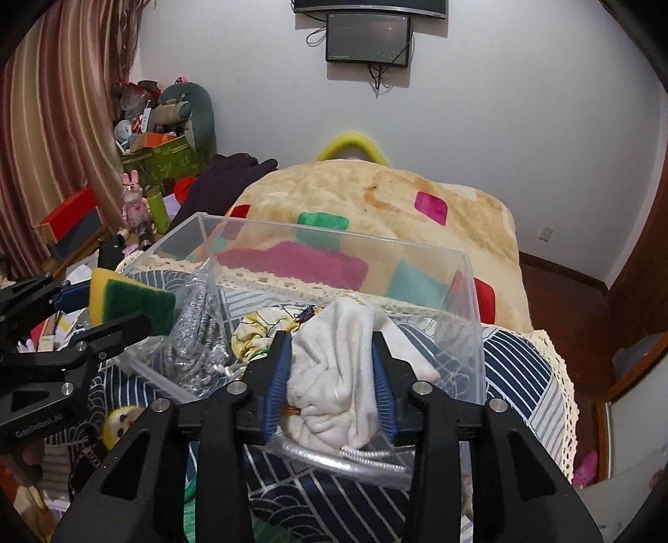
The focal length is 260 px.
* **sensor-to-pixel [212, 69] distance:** 108 cm
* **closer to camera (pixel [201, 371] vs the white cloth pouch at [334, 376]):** the white cloth pouch at [334, 376]
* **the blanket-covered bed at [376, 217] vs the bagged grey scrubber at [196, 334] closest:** the bagged grey scrubber
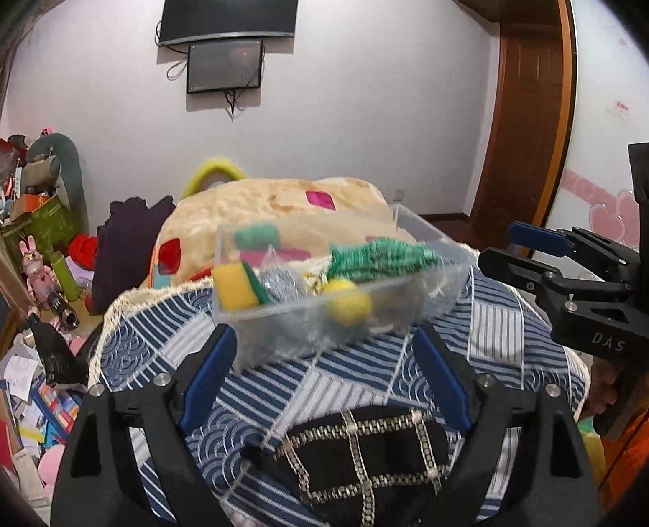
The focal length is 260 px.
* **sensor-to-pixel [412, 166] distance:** 176 cm
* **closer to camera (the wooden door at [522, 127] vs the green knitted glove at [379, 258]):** the green knitted glove
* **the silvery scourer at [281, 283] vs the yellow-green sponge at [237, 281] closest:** the yellow-green sponge
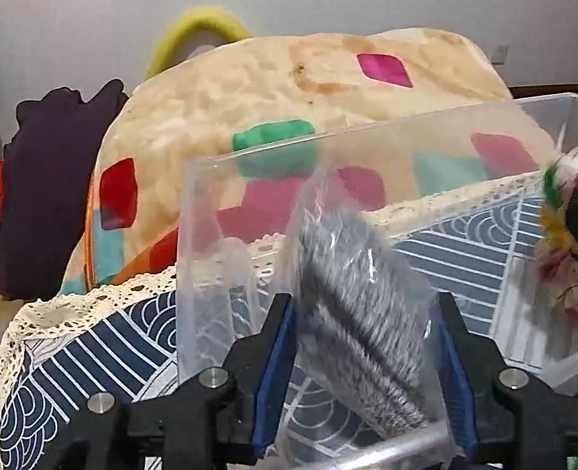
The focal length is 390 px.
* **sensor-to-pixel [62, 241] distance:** 49 cm
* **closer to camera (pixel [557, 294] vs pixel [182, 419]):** pixel [182, 419]
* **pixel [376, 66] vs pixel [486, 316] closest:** pixel [486, 316]
